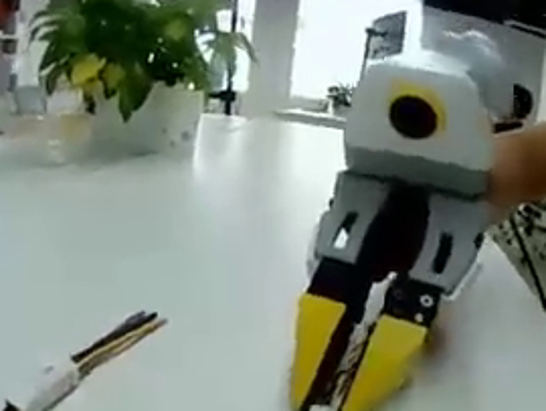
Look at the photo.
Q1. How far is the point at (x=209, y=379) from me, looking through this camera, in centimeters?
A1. 16.7 centimeters.

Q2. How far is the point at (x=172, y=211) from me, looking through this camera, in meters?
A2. Depth: 0.397 meters.

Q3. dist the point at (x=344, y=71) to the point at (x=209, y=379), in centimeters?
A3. Best guess: 552.2 centimeters.

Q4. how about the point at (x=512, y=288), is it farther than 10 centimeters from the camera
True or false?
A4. true

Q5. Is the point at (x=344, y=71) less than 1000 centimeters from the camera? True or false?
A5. true

